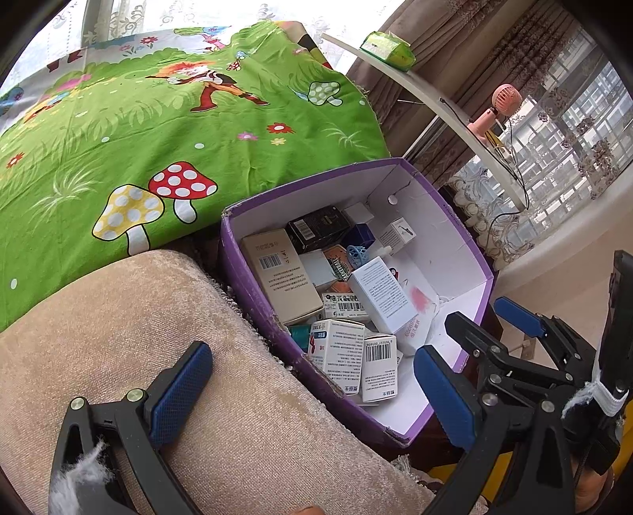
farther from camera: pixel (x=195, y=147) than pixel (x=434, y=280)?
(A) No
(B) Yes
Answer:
(A)
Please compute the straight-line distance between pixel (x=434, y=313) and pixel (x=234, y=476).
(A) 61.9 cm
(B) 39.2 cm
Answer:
(B)
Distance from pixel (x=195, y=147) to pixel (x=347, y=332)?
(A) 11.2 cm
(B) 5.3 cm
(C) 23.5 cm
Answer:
(C)
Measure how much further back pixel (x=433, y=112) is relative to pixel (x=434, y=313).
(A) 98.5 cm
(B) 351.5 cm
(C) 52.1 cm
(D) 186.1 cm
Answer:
(C)
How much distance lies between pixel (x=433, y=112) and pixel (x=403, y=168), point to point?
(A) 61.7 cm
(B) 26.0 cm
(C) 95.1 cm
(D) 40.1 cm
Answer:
(C)
